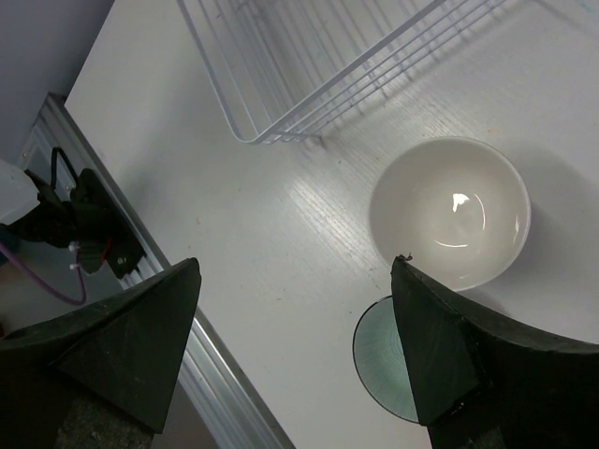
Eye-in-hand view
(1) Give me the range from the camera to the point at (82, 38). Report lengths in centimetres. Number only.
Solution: 65.7
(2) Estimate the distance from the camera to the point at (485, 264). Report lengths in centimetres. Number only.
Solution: 28.6
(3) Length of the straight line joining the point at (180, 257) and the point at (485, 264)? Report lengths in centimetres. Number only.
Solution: 40.6
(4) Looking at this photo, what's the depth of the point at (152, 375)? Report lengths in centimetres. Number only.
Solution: 10.5
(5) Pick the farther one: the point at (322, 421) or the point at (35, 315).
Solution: point at (35, 315)
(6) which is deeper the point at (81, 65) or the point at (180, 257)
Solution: point at (81, 65)
